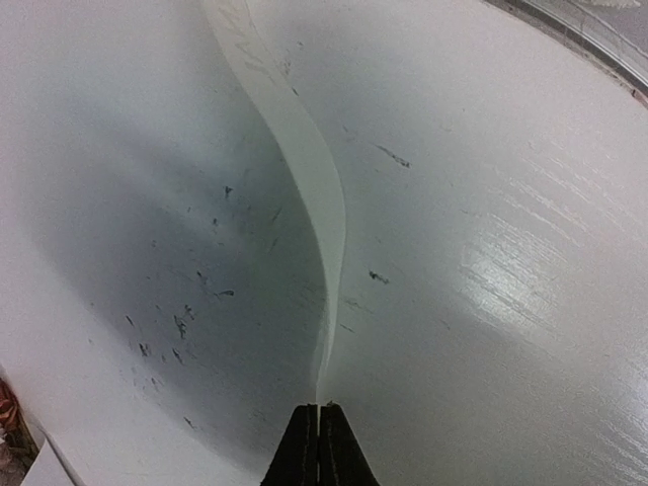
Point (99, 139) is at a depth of 11.5 centimeters.
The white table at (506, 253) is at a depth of 8.0 centimeters.
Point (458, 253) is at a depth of 8.4 centimeters.
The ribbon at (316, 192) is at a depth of 9.3 centimeters.
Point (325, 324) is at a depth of 9.7 centimeters.
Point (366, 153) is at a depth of 8.7 centimeters.
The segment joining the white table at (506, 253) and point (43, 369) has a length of 23.6 centimeters.
